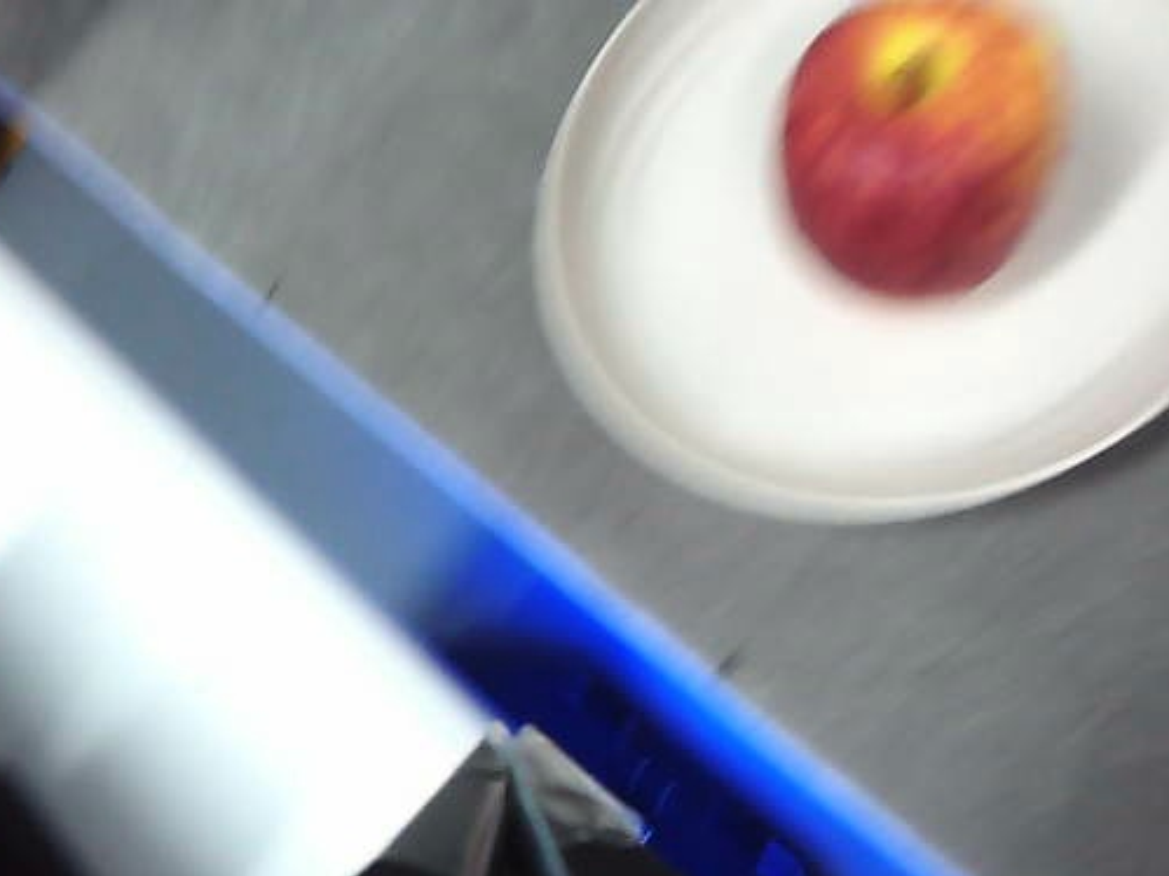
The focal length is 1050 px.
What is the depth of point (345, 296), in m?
0.38
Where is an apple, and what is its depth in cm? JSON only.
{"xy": [917, 141], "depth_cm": 25.1}
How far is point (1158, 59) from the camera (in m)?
0.30
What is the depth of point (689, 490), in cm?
32.3
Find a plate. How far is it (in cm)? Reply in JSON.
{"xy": [729, 352], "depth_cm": 32.5}
